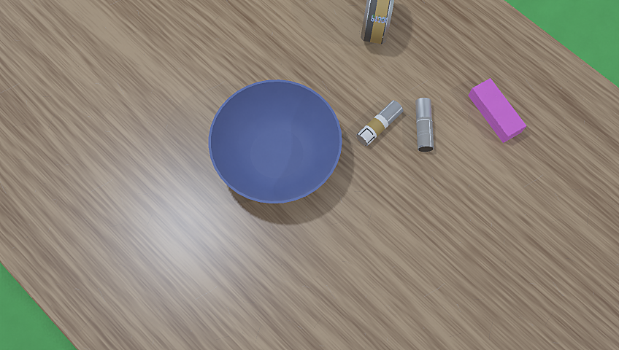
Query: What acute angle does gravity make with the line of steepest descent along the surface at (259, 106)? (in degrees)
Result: 39
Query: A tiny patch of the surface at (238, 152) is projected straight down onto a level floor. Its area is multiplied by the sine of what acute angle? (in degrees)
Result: 52
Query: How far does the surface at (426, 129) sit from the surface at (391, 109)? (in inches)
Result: 2.1
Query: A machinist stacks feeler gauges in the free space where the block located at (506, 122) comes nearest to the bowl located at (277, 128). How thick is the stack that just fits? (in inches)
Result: 7.6
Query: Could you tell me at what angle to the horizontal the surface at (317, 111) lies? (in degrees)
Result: 58
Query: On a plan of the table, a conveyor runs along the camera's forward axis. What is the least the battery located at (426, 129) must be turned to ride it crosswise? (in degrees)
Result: 89
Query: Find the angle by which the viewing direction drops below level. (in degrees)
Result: 71
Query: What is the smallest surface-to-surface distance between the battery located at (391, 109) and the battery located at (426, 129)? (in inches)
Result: 0.7
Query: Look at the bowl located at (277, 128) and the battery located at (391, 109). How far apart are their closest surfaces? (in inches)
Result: 1.5
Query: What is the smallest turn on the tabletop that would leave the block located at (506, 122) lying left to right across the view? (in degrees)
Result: 60
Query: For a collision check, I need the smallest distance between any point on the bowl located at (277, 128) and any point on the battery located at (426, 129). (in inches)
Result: 4.3
